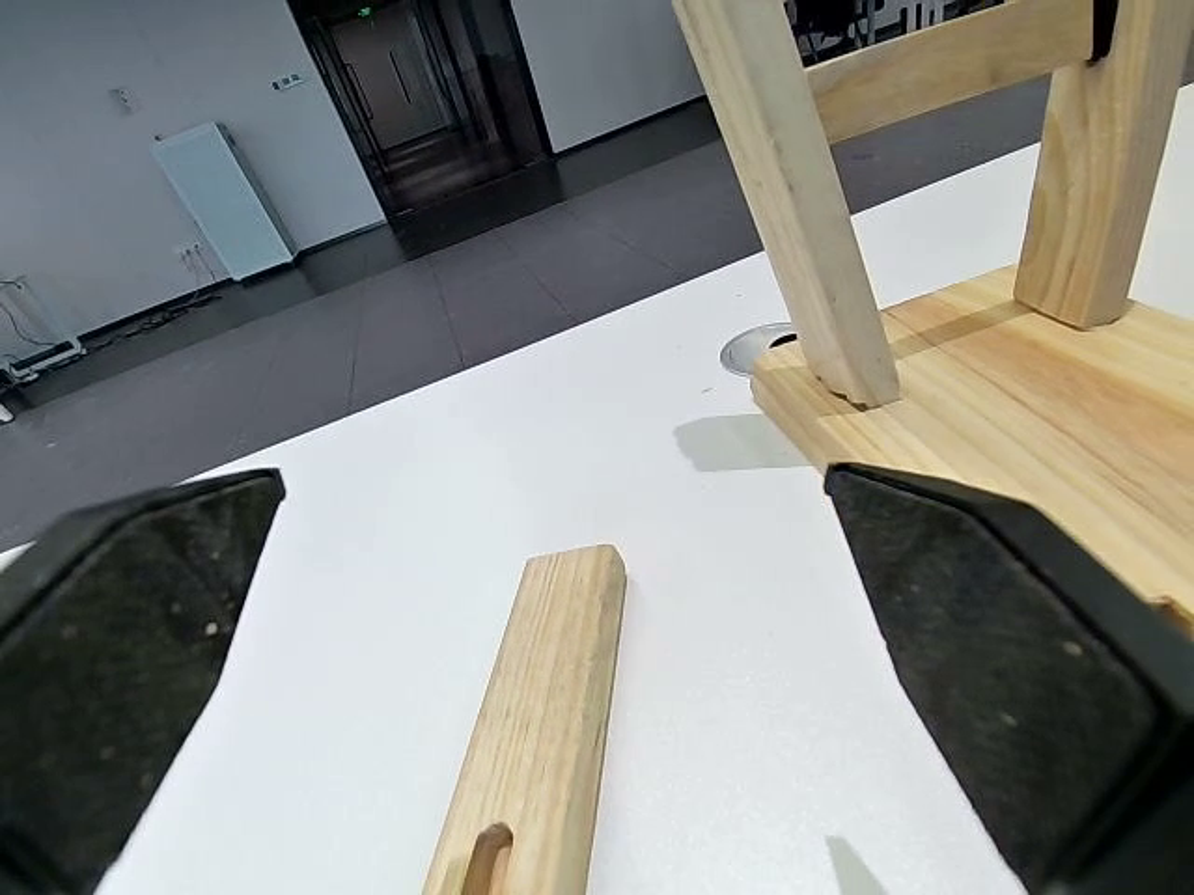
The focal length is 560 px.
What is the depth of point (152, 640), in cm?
6.8
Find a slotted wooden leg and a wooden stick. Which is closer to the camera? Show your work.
Slotted wooden leg: pixel (739, 38), depth: about 17.2 cm
Wooden stick: pixel (1109, 112), depth: about 20.1 cm
Comparison: 17.2 < 20.1
Closer: slotted wooden leg
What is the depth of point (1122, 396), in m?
0.208
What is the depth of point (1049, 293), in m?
0.250
